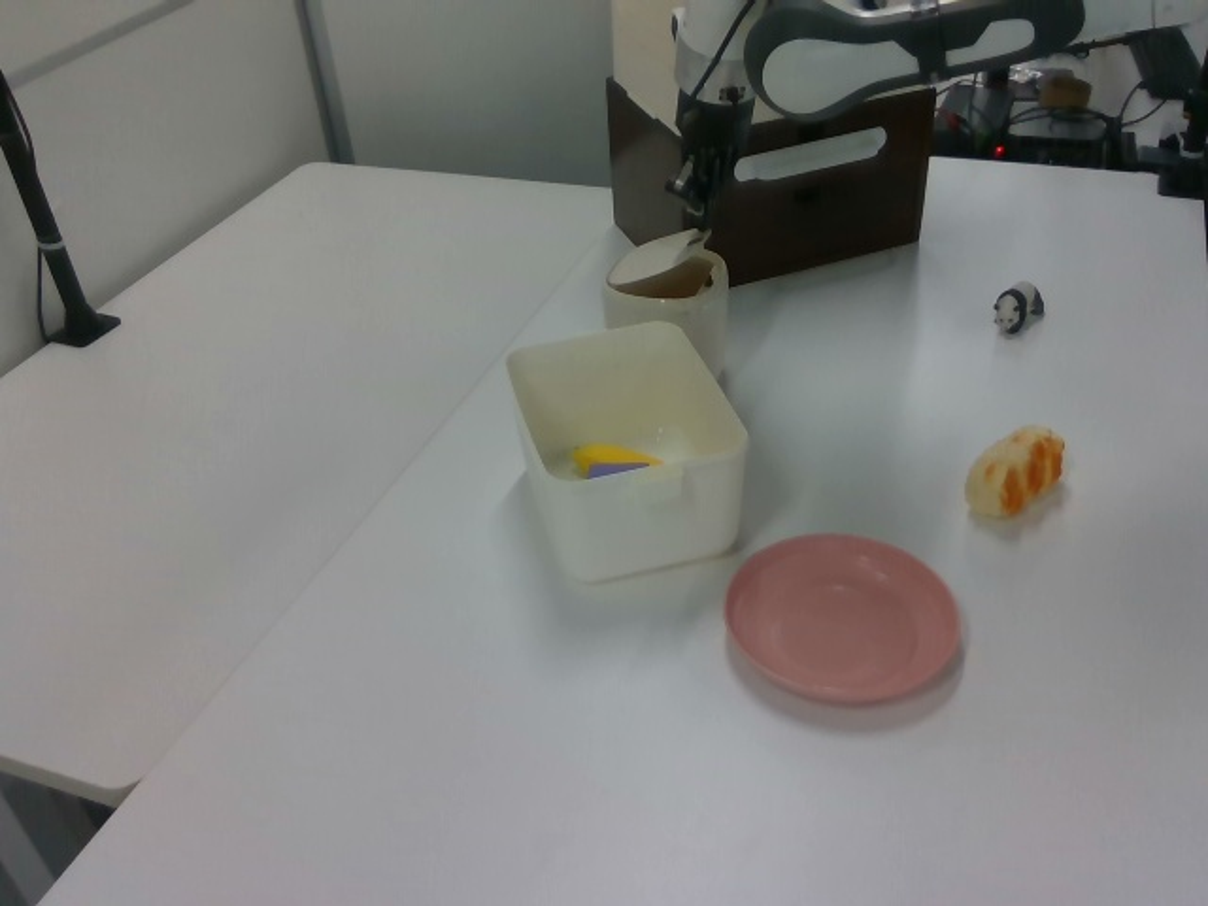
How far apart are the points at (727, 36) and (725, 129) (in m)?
0.10
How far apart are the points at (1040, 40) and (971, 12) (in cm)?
5.9
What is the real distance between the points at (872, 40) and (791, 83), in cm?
7.1
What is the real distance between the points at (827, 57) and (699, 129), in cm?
21.4
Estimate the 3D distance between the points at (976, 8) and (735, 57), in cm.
23.4
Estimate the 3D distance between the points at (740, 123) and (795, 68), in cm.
18.6
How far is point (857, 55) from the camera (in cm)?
91.7
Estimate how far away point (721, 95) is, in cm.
107.3
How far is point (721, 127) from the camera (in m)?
1.11
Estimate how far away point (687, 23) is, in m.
1.04
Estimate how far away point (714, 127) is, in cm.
110.9
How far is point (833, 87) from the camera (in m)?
0.94
